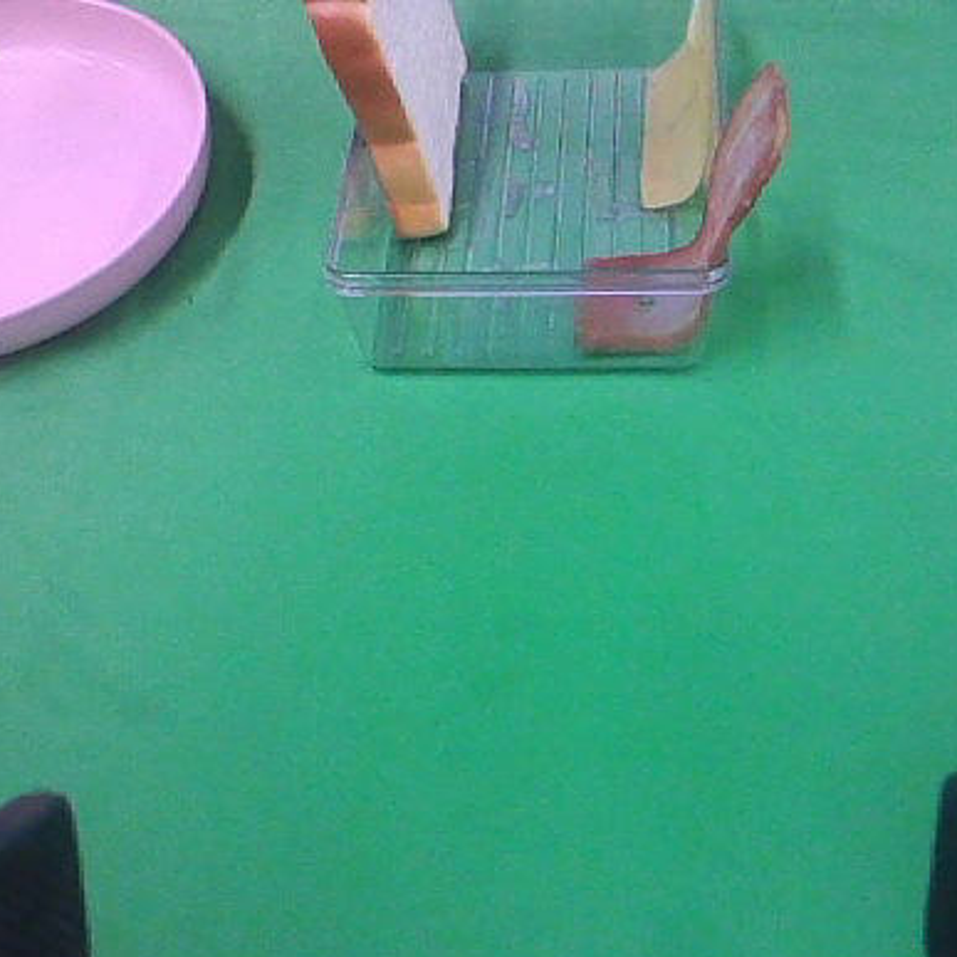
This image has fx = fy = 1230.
Question: What's the range from the camera to the bread? Use a full sentence.
Answer: From where the picture was taken, the bread is about 41.8 cm away.

Question: Gripper needs to go left or right to reach the bread? Use a full sentence.
Answer: Relative to my fingers, the bread is on my left.

Question: vertical distance from gripper axis to the bread (gripper frame)? Use a full sentence.
Answer: In the eye-in-hand camera, the up/down gap between the gripper's aim and the bread is 8.0 cm up.

